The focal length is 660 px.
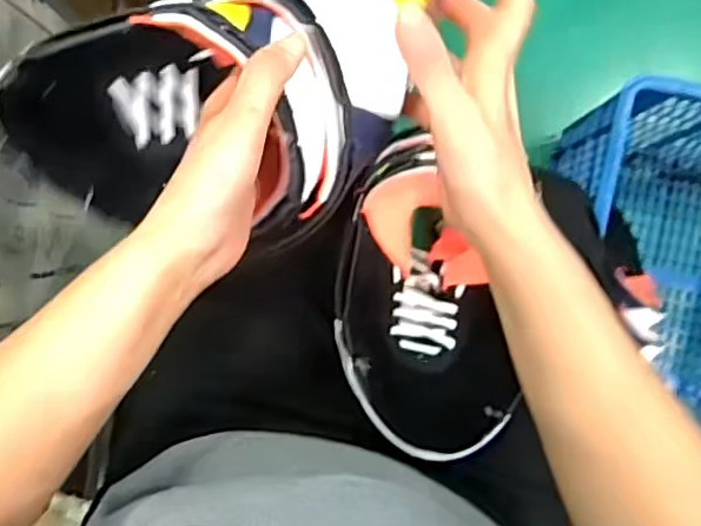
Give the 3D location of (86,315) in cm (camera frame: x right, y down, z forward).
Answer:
(-12.6, 2.5, 30.0)

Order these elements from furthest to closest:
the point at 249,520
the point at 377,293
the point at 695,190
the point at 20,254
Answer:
the point at 695,190
the point at 20,254
the point at 377,293
the point at 249,520

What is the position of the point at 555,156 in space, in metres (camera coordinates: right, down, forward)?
(0.324, -0.176, 1.111)

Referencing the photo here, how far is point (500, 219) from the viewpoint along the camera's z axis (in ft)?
1.103

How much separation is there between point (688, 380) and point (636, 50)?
87.1cm

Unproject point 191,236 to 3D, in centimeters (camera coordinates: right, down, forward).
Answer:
(-7.7, -1.3, 30.7)

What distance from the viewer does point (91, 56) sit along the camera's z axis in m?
0.407

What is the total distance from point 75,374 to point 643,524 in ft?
0.890

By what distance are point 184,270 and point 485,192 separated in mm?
153

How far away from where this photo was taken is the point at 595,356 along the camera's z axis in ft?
1.120

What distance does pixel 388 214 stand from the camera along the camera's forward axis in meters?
0.549

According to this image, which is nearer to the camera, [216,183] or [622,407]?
[216,183]

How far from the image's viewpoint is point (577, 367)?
0.343 m

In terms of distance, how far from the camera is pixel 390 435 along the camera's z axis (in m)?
0.460

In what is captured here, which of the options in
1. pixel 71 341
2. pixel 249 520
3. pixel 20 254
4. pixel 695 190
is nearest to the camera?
pixel 249 520

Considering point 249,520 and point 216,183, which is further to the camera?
point 216,183

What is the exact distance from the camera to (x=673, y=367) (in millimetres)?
1137

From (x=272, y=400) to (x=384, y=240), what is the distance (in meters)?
0.162

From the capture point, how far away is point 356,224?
0.519 metres

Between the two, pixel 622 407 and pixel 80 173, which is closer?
pixel 622 407

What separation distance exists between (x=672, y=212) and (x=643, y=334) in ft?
0.780

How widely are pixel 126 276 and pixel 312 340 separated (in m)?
0.213

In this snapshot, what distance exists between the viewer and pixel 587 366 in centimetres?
34.2
